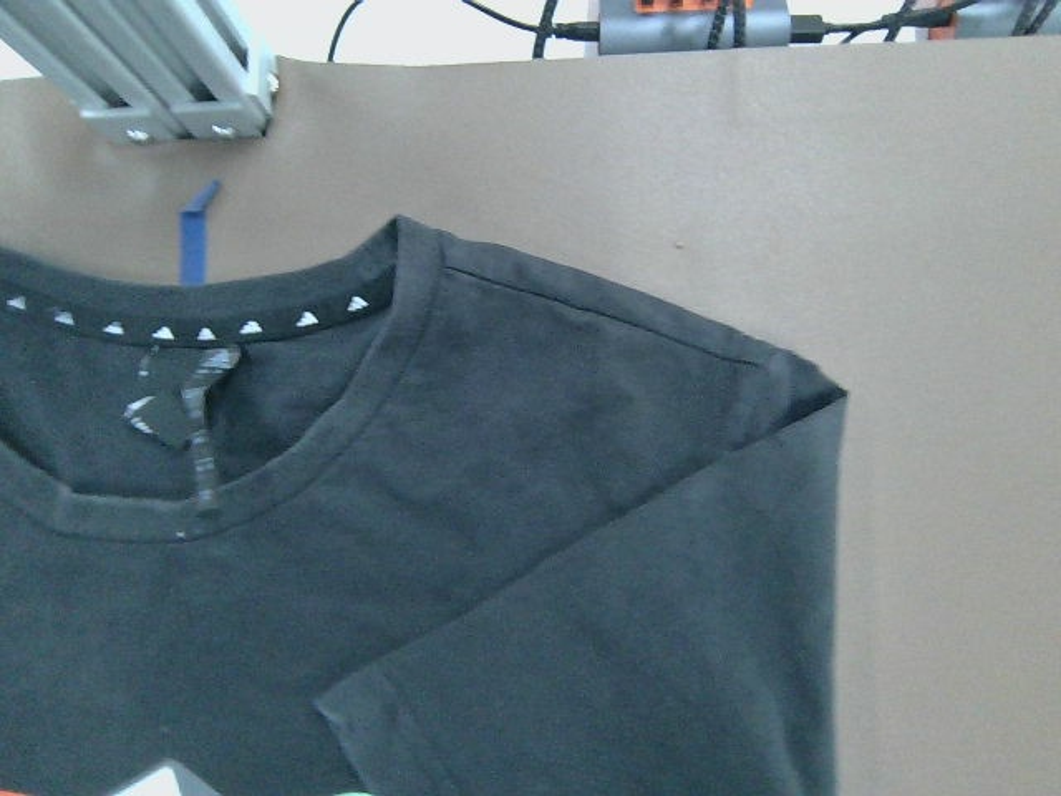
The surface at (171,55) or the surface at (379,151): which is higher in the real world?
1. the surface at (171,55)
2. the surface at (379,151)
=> 1. the surface at (171,55)
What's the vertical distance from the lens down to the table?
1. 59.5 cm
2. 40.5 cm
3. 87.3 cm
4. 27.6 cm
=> 4. 27.6 cm
